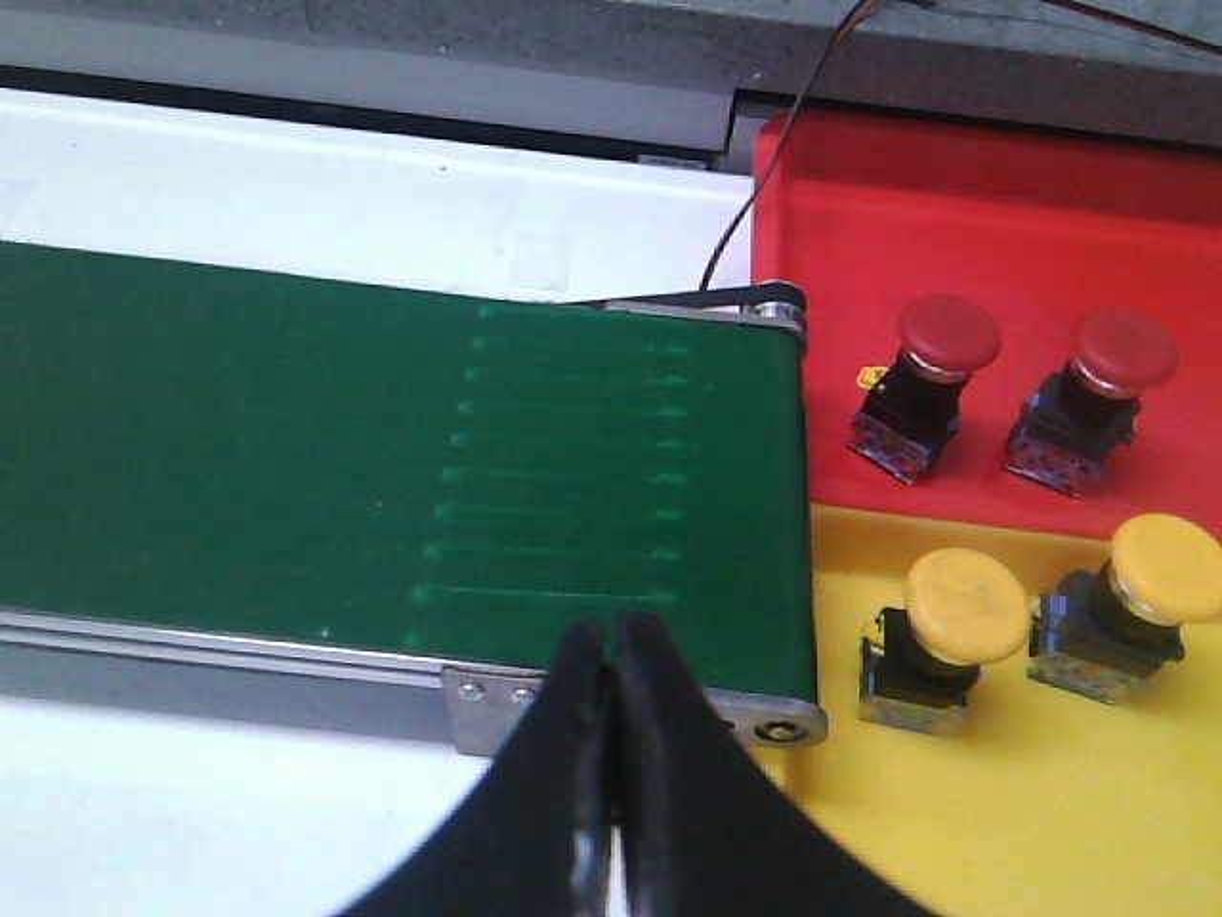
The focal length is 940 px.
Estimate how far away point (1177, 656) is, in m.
0.318
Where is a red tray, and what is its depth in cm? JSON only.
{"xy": [884, 211], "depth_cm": 51.6}
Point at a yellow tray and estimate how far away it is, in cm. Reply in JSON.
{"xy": [1072, 803], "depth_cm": 32.8}
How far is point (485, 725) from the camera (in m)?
0.303
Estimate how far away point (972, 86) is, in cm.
46.5
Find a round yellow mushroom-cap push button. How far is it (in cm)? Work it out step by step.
Location: (965, 600)
Opposite edges: (907, 606), (1026, 606)
Size in the image = 1026 − 907 = 119 px
Physical size ≈ 3.6 cm
Distance = focal length × physical size ÷ size in the image = 940 × 3.6 ÷ 119 = 28.4 cm
